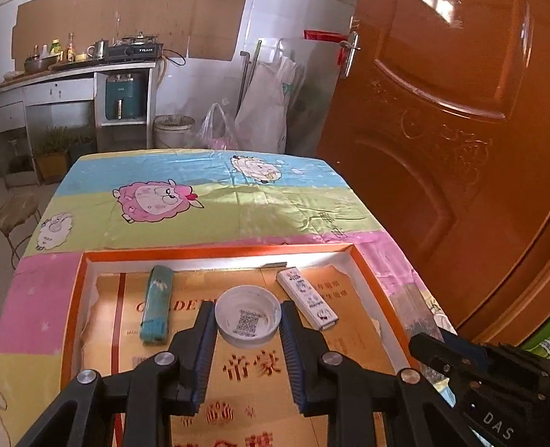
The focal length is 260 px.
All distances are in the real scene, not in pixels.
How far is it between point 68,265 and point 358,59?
38.19 inches

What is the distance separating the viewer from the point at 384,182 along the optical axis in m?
0.729

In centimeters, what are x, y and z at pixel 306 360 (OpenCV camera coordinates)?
(1.2, 4.6, 7.9)

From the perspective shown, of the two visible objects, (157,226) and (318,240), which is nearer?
(157,226)

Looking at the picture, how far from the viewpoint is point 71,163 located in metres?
1.290

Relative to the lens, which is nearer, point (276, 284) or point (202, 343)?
point (202, 343)

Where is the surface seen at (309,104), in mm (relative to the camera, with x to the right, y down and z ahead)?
(213, -702, 1429)

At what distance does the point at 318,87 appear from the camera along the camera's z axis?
137.4 centimetres

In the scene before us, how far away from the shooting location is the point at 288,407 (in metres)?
0.171

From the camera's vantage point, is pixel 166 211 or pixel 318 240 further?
pixel 318 240

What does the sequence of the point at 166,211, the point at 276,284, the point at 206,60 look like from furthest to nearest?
1. the point at 206,60
2. the point at 166,211
3. the point at 276,284

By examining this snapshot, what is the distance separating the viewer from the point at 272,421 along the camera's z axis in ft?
0.520

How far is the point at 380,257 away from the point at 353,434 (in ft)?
1.123

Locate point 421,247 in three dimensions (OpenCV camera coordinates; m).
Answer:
(0.385, 0.056, 0.609)

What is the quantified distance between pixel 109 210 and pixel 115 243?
69 millimetres

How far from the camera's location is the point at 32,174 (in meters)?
1.162

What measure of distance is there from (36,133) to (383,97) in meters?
1.893

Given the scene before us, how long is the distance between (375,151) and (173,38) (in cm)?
159.1

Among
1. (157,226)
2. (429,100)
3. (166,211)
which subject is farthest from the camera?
(429,100)

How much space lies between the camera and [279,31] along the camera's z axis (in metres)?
1.593

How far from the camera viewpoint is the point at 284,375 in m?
0.190

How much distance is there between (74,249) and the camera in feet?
0.776

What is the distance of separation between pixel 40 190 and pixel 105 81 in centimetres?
81.9
